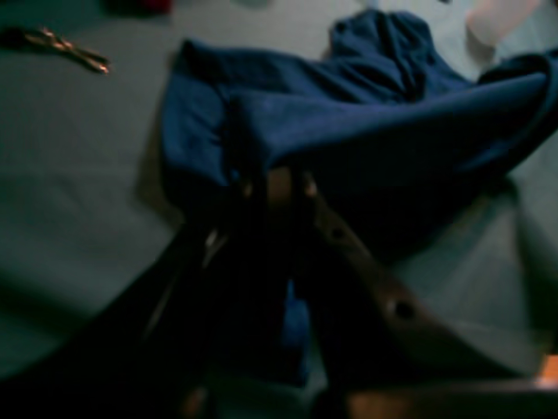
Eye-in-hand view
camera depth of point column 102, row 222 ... 231 mm
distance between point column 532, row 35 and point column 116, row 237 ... 914 mm
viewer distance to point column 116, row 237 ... 232 mm
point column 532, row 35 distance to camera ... 696 mm
